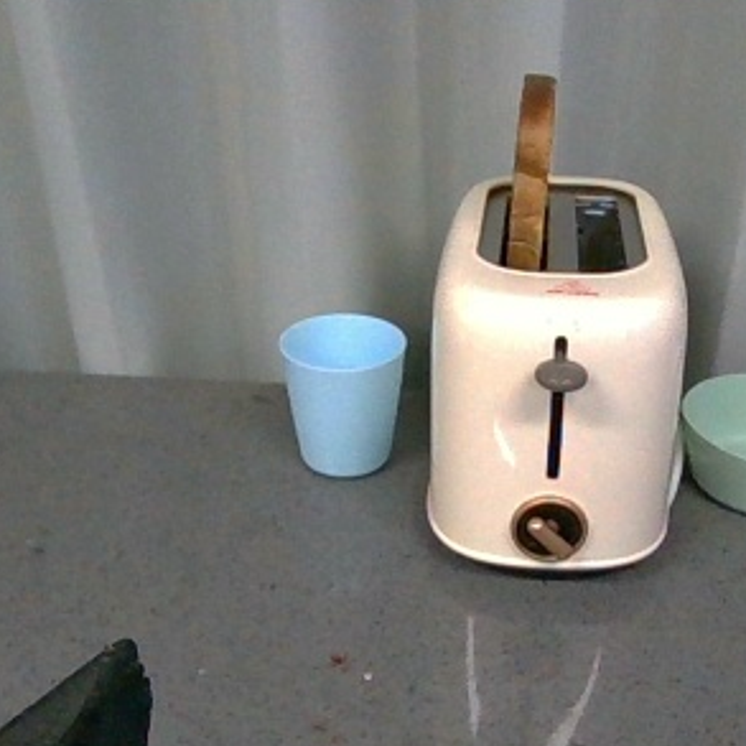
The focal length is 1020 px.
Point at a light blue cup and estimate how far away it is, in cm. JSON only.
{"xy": [347, 411], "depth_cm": 61.4}
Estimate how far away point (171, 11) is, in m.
0.63
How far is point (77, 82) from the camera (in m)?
0.63
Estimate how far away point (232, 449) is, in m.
0.67
